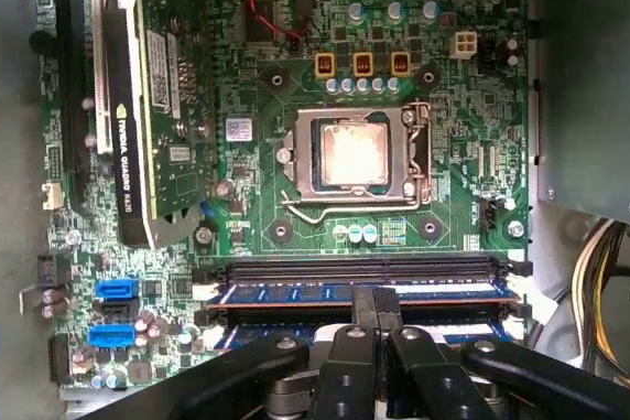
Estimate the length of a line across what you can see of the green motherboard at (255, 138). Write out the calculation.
Actual span ≈ 24.3 cm
Edges: (46, 147), (527, 127)
Span in pixels = √((527 − 46)² + (147 − 127)²) = 481 px
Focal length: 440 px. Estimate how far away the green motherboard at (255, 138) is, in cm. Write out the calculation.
Distance = focal length × actual span ÷ span in pixels = 440 × 24.3 ÷ 481 = 22.2 cm
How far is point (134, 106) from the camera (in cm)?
14.7
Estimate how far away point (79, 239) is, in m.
0.22
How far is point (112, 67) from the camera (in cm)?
14.8
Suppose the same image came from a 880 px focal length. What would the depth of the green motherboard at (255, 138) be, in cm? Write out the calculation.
Distance = focal length × actual span ÷ span in pixels = 880 × 24.3 ÷ 481 = 44.5 cm
